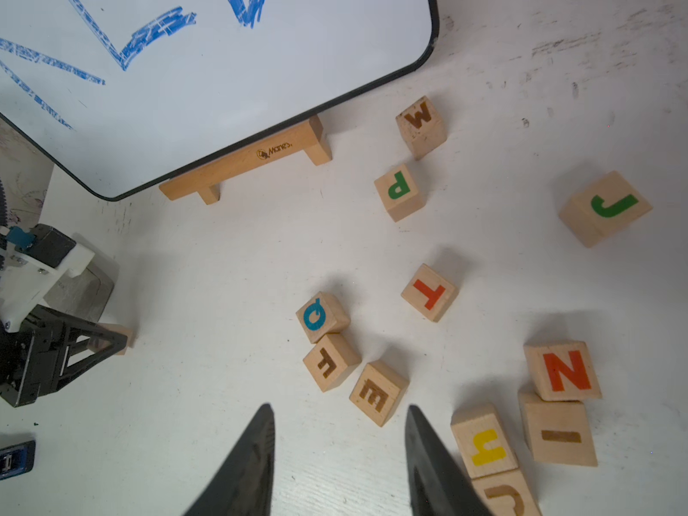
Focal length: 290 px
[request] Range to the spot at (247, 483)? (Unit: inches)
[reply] 2.7 in
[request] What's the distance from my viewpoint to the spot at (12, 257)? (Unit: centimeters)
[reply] 26.8 cm
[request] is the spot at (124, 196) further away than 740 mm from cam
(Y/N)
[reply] N
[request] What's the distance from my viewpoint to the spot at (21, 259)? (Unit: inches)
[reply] 10.6 in
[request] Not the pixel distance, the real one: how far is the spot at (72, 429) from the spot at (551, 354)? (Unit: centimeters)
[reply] 55.1 cm
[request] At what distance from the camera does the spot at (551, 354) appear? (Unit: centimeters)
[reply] 17.5 cm
